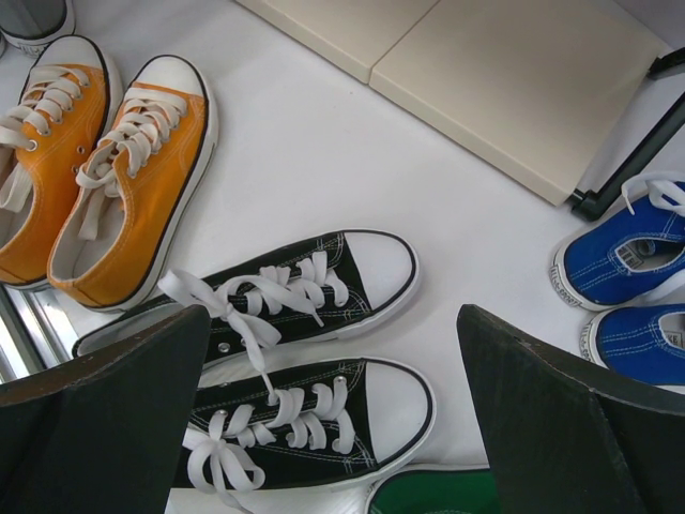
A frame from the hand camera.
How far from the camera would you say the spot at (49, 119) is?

33.4 centimetres

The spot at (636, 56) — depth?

45.0 centimetres

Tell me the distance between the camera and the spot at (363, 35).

43.6 centimetres

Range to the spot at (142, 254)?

32.5 centimetres

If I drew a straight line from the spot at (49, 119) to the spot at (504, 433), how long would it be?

39.1 centimetres

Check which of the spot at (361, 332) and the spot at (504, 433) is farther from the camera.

the spot at (361, 332)

